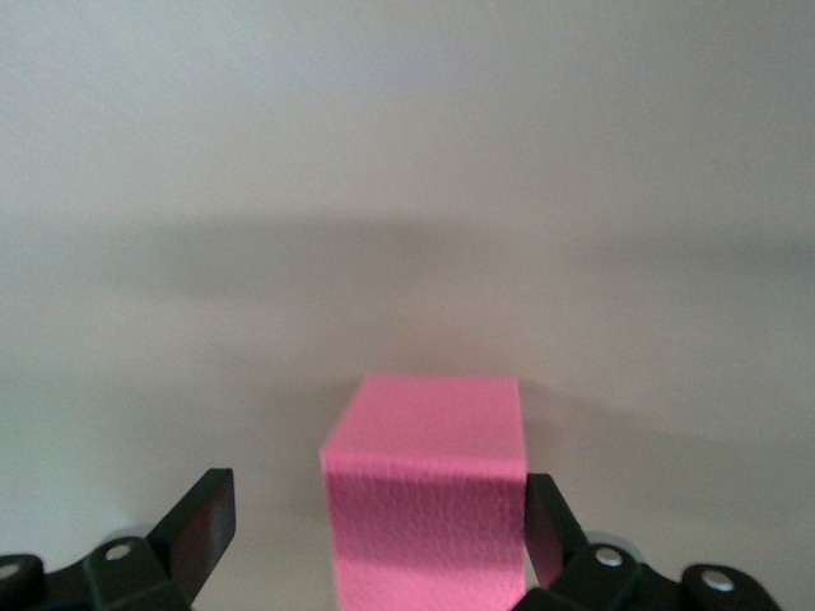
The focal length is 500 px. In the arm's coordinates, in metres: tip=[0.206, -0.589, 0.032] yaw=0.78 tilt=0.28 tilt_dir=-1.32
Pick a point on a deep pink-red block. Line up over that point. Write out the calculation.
Deep pink-red block: at (427, 490)
Spot straight below the gripper: (380, 497)
Error right in the image ≈ 0.018 m
Error up in the image ≈ 0.018 m
Image right, in the arm's axes = (cos(yaw), sin(yaw)) = (cos(0.78), sin(0.78)) = (0.711, 0.703)
Image up, in the arm's axes = (-sin(yaw), cos(yaw)) = (-0.703, 0.711)
Move = error right × image right + error up × image up = 0.018 × (0.711, 0.703) + 0.018 × (-0.703, 0.711) = (0.000, 0.025) m
Goal = tip + move = (0.206, -0.589) + (0.000, 0.025) = (0.206, -0.564) m
Length of the move = √(0.000² + 0.025²) = 0.025 m
Lined up before the move (within 0.02 m)? 0.025 ≥ 0.02, so no
